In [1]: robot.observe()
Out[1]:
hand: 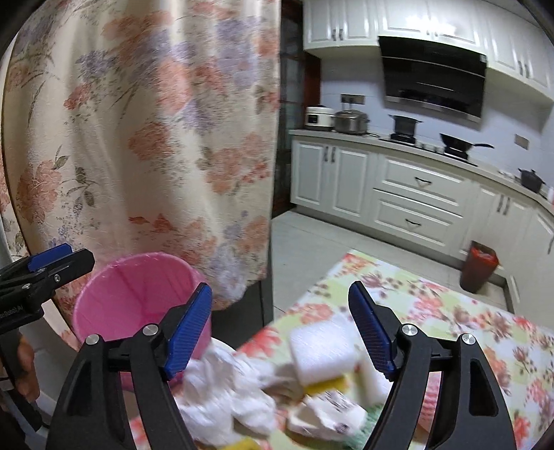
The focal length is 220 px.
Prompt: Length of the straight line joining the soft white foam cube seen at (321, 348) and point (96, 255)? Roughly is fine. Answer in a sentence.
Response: The estimated distance from point (96, 255) to the soft white foam cube seen at (321, 348) is 405 millimeters.

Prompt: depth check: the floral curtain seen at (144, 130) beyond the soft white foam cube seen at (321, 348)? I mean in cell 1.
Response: yes

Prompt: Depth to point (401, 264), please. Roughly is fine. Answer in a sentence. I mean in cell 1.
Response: From where the picture was taken, point (401, 264) is about 1386 millimeters away.

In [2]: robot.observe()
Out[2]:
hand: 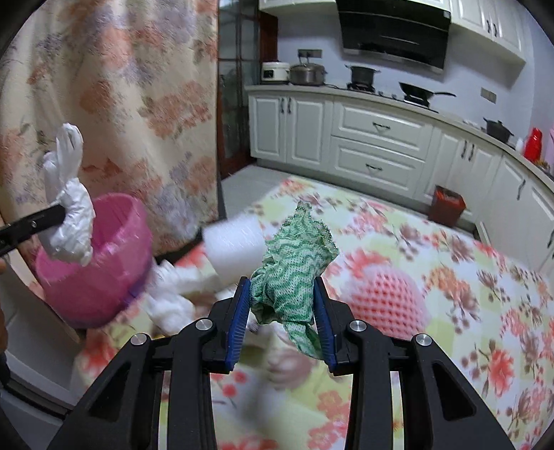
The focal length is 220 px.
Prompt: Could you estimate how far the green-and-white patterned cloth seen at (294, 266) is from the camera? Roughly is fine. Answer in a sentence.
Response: The green-and-white patterned cloth seen at (294, 266) lies at roughly 113 millimeters from the camera.

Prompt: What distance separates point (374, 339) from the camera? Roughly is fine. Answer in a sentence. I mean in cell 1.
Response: From the lens, point (374, 339) is about 75 millimeters away.

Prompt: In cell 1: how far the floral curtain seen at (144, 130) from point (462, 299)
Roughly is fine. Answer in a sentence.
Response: The estimated distance from point (462, 299) to the floral curtain seen at (144, 130) is 694 millimeters.

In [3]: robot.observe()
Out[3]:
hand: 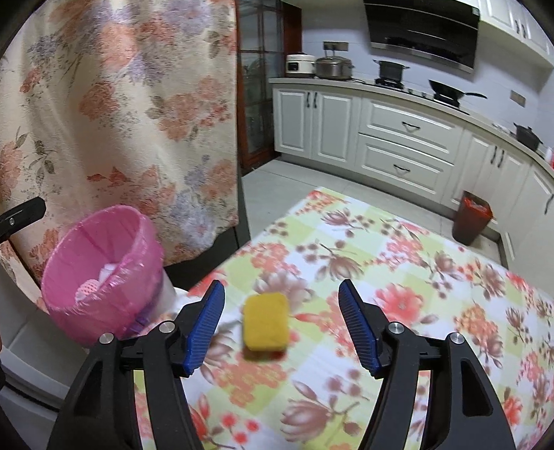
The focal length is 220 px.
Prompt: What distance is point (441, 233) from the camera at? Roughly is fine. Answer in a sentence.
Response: The estimated depth of point (441, 233) from the camera is 1197 millimeters.

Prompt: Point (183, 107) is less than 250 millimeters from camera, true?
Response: no

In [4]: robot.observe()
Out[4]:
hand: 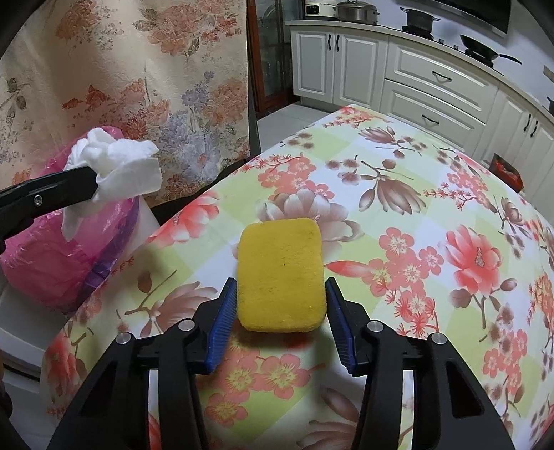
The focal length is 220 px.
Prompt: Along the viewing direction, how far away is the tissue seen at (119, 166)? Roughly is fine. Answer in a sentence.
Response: The tissue seen at (119, 166) sits 91 millimeters from the camera.

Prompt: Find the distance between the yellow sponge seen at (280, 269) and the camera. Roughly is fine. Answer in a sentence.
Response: The camera depth at the yellow sponge seen at (280, 269) is 118 millimeters.

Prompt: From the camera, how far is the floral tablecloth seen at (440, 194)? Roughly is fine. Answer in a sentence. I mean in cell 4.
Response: The distance between the lens and the floral tablecloth seen at (440, 194) is 183 millimeters.

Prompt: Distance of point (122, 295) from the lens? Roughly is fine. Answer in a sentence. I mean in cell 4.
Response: The distance from the camera to point (122, 295) comes out to 145 millimeters.

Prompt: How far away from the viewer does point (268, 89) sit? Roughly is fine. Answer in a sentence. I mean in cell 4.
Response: As far as I can tell, point (268, 89) is 1666 millimeters from the camera.

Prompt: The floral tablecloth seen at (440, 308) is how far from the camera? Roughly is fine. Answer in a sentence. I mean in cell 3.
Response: From the lens, the floral tablecloth seen at (440, 308) is about 232 millimeters away.

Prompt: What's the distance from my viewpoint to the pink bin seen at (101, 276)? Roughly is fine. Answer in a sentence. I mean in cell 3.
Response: The pink bin seen at (101, 276) is at a depth of 273 millimeters.

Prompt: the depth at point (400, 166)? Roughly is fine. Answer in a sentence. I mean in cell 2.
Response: Point (400, 166) sits 1368 millimeters from the camera.

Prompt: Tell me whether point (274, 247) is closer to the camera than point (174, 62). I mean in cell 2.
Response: yes

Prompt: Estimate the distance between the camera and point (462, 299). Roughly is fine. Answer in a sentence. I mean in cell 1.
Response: Point (462, 299) sits 325 millimeters from the camera.

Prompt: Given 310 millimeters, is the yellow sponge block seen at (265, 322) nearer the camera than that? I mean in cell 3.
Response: yes

